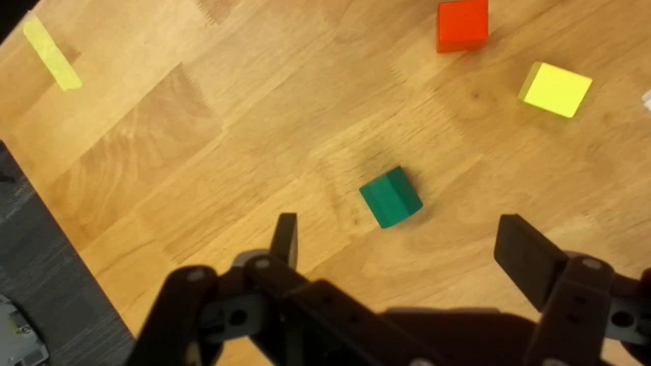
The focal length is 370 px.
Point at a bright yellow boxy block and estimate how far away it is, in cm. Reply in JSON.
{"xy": [556, 91], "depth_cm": 25.6}
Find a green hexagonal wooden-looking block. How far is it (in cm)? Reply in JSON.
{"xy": [390, 199], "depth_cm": 28.3}
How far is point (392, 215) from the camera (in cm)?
28.4
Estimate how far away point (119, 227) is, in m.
0.391
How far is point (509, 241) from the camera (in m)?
0.150
